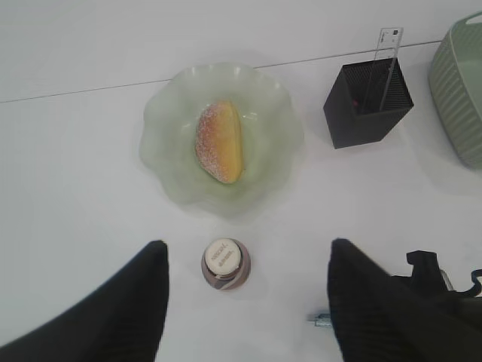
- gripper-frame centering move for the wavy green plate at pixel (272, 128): 3.9 centimetres to the right; 6.5 centimetres down
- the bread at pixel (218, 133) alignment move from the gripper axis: 3.5 centimetres to the left; 5.8 centimetres down
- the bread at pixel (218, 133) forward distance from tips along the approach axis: 36.7 centimetres
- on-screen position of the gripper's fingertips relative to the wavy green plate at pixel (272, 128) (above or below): below
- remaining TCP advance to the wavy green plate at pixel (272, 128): 42.3 centimetres
